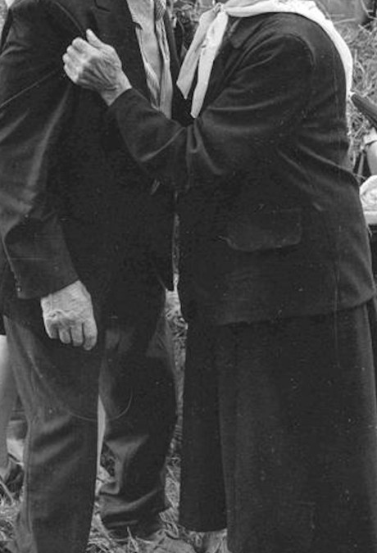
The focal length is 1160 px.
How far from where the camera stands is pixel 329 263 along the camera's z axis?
2.47 meters

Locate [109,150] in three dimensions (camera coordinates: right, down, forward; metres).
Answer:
(-0.17, -0.28, 2.52)

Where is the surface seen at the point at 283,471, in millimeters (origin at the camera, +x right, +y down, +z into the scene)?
(205, 424, 2569)

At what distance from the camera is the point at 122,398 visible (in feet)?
10.0

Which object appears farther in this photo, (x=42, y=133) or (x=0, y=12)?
(x=0, y=12)

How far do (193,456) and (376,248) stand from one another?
890mm

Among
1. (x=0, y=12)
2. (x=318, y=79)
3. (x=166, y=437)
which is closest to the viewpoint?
(x=318, y=79)

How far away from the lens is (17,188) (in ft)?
8.00

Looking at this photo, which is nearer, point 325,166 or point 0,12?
point 325,166

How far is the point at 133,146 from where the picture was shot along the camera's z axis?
2.37 meters

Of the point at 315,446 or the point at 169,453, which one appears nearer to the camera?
the point at 315,446

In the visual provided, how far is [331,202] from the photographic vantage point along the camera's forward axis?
2462mm

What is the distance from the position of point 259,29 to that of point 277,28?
0.05 meters

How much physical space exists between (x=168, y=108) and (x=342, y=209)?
46 cm

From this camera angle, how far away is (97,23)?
2406mm

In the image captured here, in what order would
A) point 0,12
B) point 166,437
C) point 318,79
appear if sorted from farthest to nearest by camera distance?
point 0,12 > point 166,437 > point 318,79

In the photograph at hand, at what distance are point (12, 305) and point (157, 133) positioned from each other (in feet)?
1.82

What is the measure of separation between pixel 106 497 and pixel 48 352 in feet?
2.39

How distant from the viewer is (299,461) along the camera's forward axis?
8.44 ft

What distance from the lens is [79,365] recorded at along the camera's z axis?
2.65m

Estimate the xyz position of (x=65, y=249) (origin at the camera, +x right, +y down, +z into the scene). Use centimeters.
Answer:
(-27, -6, 250)

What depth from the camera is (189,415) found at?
2.74 m

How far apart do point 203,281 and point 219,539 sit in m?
0.84
